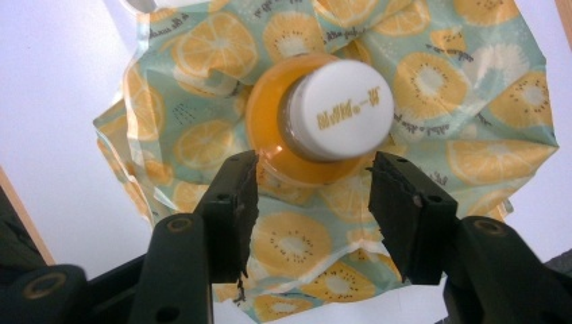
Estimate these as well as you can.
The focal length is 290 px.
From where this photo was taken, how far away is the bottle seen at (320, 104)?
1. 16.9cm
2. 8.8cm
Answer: 2
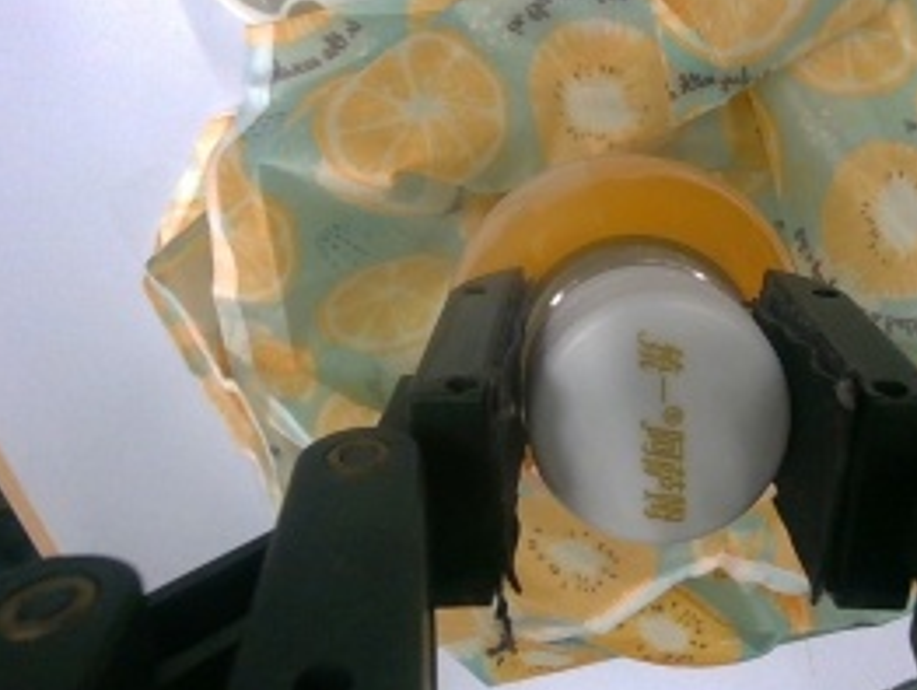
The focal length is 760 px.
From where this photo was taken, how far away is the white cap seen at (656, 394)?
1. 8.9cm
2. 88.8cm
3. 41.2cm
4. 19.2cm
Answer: 1
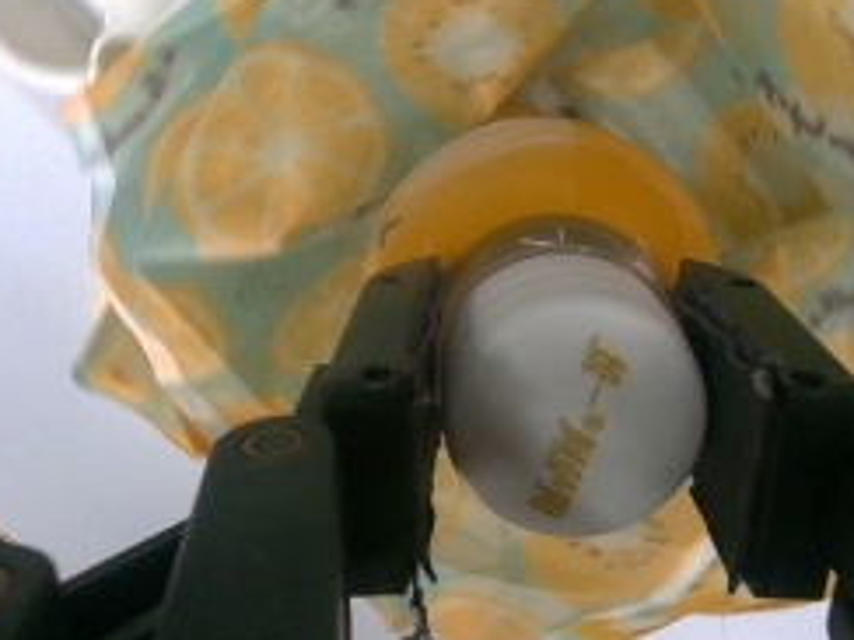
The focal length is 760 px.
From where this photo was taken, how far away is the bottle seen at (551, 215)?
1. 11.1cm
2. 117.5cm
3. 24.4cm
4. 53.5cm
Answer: 1
